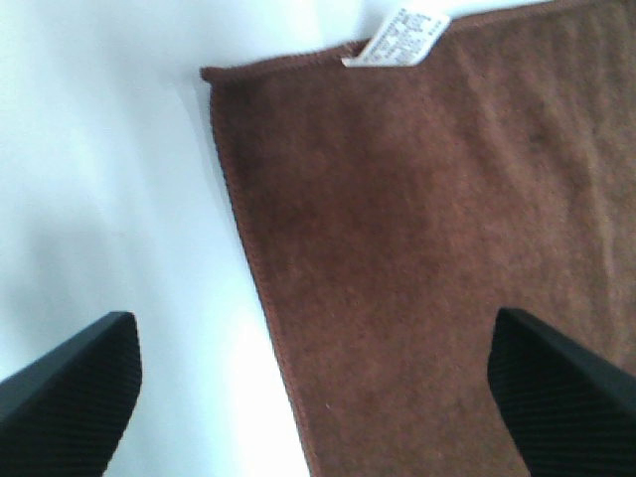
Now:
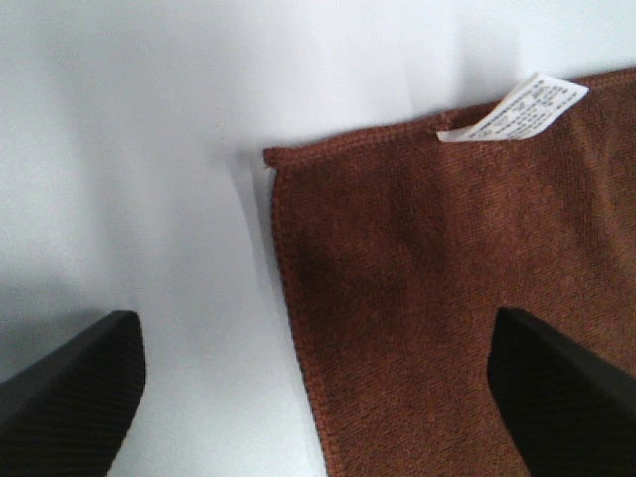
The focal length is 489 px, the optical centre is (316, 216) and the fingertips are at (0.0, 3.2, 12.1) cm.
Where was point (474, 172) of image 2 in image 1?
[376, 93]
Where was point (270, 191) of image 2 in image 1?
[209, 103]
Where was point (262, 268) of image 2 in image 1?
[210, 171]
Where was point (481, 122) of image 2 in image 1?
[368, 46]
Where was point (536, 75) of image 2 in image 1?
[399, 5]
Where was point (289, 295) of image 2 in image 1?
[235, 202]
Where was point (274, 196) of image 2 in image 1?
[212, 105]
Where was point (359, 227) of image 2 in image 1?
[284, 135]
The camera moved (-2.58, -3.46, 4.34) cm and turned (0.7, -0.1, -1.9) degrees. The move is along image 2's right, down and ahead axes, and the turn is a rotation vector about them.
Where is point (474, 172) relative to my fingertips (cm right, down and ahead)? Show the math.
Same point in image 1: (376, 93)
Lens distortion: small
Without the rotation = (376, 93) rotated by (-0.7, 0.1, 1.9) degrees = (381, 101)
Parallax in x = 381 - 474 = -93 px
Pixels from centre = 381 - 316 = 65 px
Depth = (focal length * move right - pixels from centre * move ahead) / parallax = (489 * (-2.58) - 65 * 4.34) / (-93) = (-1261.62 - 282.1) / (-93) = -1543.72 / (-93) = 16.6 cm
Right of the camera = (x - centre x) * depth / focal length = (474 - 316) * 16.6 / 489 = 5.4 cm
Down from the camera = (y - centre y) * depth / focal length = (172 - 216) * 16.6 / 489 = -1.5 cm
Offset = (right, down, depth) - fingertips = (5.4, -1.5, 16.6) - (0.0, 3.2, 12.1) = (5.4, -4.7, 4.5) cm
If I closed now, would that point be between the fingertips? no
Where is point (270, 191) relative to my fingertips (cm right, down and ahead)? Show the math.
Same point in image 1: (209, 103)
Lens distortion: small
Without the rotation = (209, 103) rotated by (-0.7, 0.1, 1.9) degrees = (214, 106)
Parallax in y = 106 - 191 = -85 px
Pixels from centre = 106 - 216 = -110 px
Depth = (focal length * move down - pixels from centre * move ahead) / parallax = (489 * (-3.46) - (-110) * 4.34) / (-85) = (-1691.94 - (-477.4)) / (-85) = -1214.54 / (-85) = 14.3 cm
Right of the camera = (x - centre x) * depth / focal length = (270 - 316) * 14.3 / 489 = -1.3 cm
Down from the camera = (y - centre y) * depth / focal length = (191 - 216) * 14.3 / 489 = -0.7 cm
Offset = (right, down, depth) - fingertips = (-1.3, -0.7, 14.3) - (0.0, 3.2, 12.1) = (-1.3, -3.9, 2.2) cm
If I closed now, would that point be between the fingertips? no
